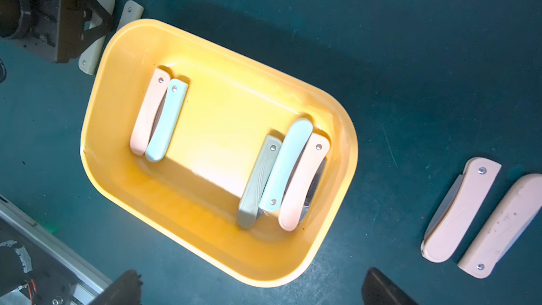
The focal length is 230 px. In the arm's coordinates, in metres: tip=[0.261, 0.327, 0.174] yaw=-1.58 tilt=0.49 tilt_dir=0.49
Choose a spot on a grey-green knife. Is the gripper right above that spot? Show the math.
Grey-green knife: at (258, 183)
Going straight down, the gripper lands at: (279, 201)
Offset right in the image ≈ -0.023 m
Offset up in the image ≈ 0.017 m
Image right, in the arm's axes = (cos(yaw), sin(yaw)) = (cos(-1.58), sin(-1.58)) = (-0.009, -1.000)
Image up, in the arm's axes = (-sin(yaw), cos(yaw)) = (1.000, -0.009)
Move = offset right · image right + offset up · image up = -0.023 · (-0.009, -1.000) + 0.017 · (1.000, -0.009) = (0.017, 0.023) m
New position = tip + move = (0.261, 0.327) + (0.017, 0.023) = (0.278, 0.350) m
Length of the move = √(0.017² + 0.023²) = 0.029 m
Lined up (within 0.02 m)? 0.029 ≥ 0.02, so no
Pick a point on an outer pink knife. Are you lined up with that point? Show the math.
Outer pink knife: at (459, 213)
Going straight down, the gripper lands at: (279, 201)
Offset right in the image ≈ 0.162 m
Offset up in the image ≈ -0.001 m
Image right, in the arm's axes = (cos(yaw), sin(yaw)) = (cos(-1.58), sin(-1.58)) = (-0.009, -1.000)
Image up, in the arm's axes = (-sin(yaw), cos(yaw)) = (1.000, -0.009)
Move = offset right · image right + offset up · image up = 0.162 · (-0.009, -1.000) + (-0.001) · (1.000, -0.009) = (-0.002, -0.162) m
New position = tip + move = (0.261, 0.327) + (-0.002, -0.162) = (0.259, 0.165) m
Length of the move = √((-0.002)² + (-0.162)²) = 0.162 m
Lined up (within 0.02 m)? 0.162 ≥ 0.02, so no
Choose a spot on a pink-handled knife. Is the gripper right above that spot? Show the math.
Pink-handled knife: at (148, 117)
Going straight down, the gripper lands at: (279, 201)
Offset right in the image ≈ -0.155 m
Offset up in the image ≈ 0.087 m
Image right, in the arm's axes = (cos(yaw), sin(yaw)) = (cos(-1.58), sin(-1.58)) = (-0.009, -1.000)
Image up, in the arm's axes = (-sin(yaw), cos(yaw)) = (1.000, -0.009)
Move = offset right · image right + offset up · image up = -0.155 · (-0.009, -1.000) + 0.087 · (1.000, -0.009) = (0.088, 0.154) m
New position = tip + move = (0.261, 0.327) + (0.088, 0.154) = (0.349, 0.481) m
Length of the move = √(0.088² + 0.154²) = 0.177 m
Lined up (within 0.02 m)? 0.177 ≥ 0.02, so no
